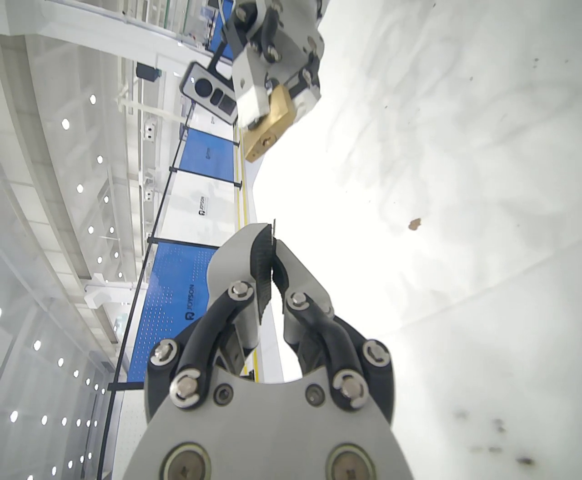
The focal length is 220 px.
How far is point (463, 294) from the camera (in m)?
0.172
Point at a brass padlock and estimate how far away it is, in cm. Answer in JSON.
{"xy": [266, 129], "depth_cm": 13.4}
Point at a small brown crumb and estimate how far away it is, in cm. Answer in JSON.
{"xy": [413, 224], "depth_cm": 22.3}
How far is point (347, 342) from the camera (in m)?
0.072
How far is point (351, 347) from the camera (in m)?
0.071
